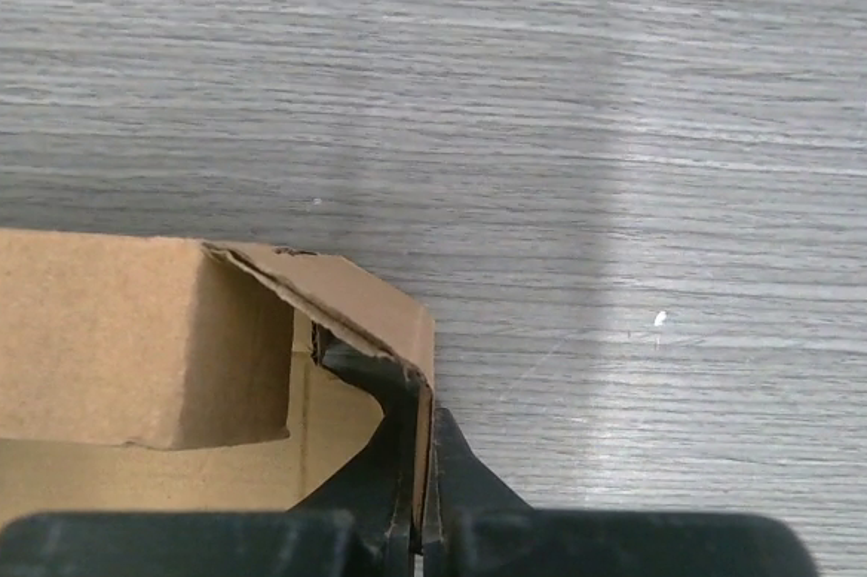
Q: Measure the sideways offset of the box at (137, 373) from the jaws.
A) right: 3.7 cm
B) left: 3.7 cm
A: B
Q: From where this photo was taken, how far away is the box?
A) 13.1 cm
B) 7.8 cm
A: B
